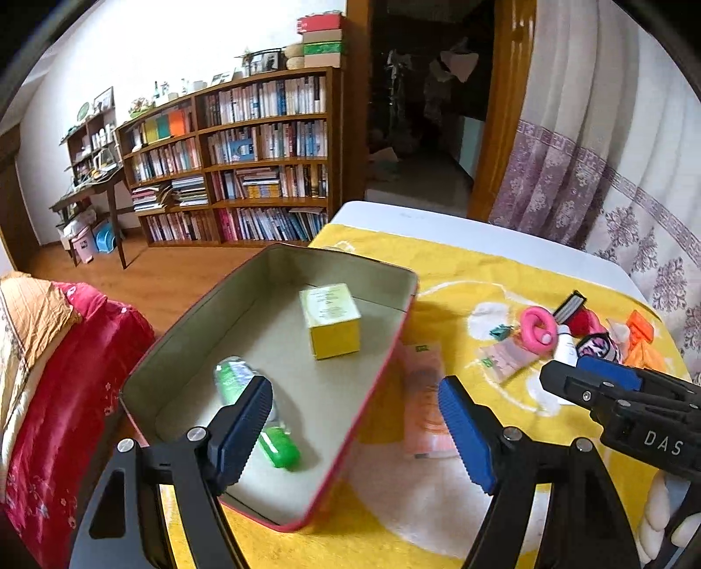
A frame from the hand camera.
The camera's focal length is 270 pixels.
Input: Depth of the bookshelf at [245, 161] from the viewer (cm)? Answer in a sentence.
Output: Measured from the camera, the bookshelf at [245, 161] is 129.9 centimetres away.
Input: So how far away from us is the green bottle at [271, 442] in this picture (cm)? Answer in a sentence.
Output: The green bottle at [271, 442] has a depth from the camera of 16.4 centimetres.
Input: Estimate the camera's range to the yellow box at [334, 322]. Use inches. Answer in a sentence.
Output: In camera coordinates, the yellow box at [334, 322] has a depth of 8.7 inches.
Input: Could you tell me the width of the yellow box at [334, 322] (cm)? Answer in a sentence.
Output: The breadth of the yellow box at [334, 322] is about 4.5 centimetres.
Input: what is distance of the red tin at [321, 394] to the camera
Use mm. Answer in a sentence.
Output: The red tin at [321, 394] appears at a camera distance of 219 millimetres.
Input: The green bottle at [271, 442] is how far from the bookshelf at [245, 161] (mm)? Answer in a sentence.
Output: The Euclidean distance from the bookshelf at [245, 161] to the green bottle at [271, 442] measures 1582 millimetres.
